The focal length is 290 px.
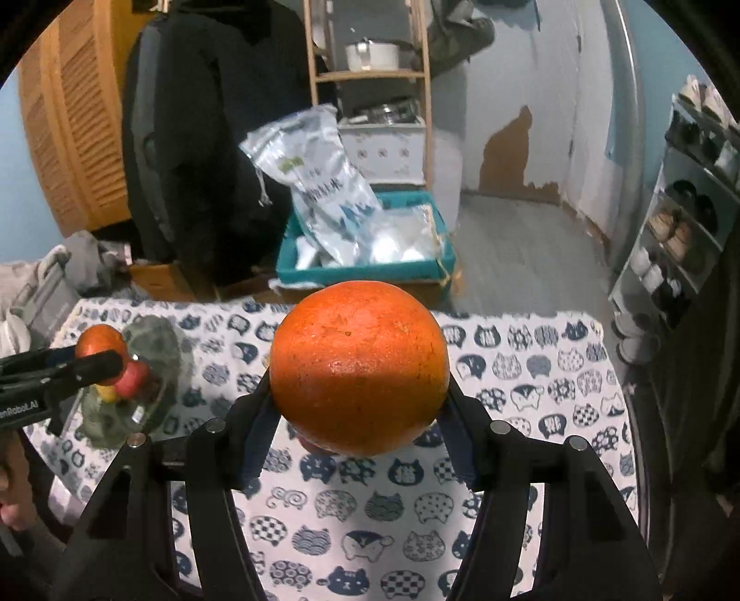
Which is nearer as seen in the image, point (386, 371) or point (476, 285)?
point (386, 371)

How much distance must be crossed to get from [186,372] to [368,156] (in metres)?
0.636

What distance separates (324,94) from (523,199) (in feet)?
4.484

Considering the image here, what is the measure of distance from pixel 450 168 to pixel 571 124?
1003 millimetres

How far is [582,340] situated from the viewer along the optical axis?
1.044 ft

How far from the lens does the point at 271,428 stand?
3.55 inches

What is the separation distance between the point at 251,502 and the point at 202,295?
887 mm

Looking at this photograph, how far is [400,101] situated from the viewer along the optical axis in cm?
68.0

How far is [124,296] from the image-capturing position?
824mm

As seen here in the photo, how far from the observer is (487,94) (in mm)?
1077

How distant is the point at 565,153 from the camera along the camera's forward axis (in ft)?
3.915

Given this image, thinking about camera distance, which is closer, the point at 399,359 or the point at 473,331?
the point at 399,359

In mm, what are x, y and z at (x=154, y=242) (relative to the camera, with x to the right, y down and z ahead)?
(-570, -160, 641)

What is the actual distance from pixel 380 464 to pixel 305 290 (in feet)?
1.215

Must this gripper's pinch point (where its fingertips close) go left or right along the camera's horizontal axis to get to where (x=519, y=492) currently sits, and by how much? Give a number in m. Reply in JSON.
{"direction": "right", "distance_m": 0.036}

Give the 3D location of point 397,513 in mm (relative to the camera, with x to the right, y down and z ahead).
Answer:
(42, 221, 231)

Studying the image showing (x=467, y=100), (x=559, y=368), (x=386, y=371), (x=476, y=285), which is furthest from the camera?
(x=467, y=100)

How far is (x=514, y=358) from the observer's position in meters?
0.336

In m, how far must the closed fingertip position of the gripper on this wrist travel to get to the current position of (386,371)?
0.051

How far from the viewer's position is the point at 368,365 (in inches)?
3.21

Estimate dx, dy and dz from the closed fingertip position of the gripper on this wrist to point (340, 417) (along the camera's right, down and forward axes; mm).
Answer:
(-6, 0, -47)

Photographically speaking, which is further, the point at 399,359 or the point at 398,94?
the point at 398,94

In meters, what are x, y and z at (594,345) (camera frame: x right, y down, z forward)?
(0.342, 0.066, 0.303)

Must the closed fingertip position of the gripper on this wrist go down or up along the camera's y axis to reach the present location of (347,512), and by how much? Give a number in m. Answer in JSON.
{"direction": "down", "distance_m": 0.185}

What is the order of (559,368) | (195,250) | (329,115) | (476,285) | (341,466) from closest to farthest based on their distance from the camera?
(341,466) < (559,368) < (329,115) < (195,250) < (476,285)

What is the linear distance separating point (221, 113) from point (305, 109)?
237 millimetres

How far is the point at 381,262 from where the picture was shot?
547 millimetres
